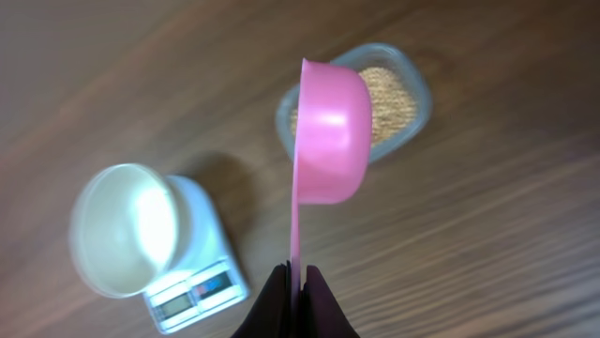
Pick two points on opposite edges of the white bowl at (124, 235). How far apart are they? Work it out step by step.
Actual span ≈ 16.8 cm
Edge pixels: (124, 164), (124, 297)
Span in the image = 297 − 164 = 133 px
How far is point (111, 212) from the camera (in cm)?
43.9
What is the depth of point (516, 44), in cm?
35.7
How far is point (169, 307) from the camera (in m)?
0.448
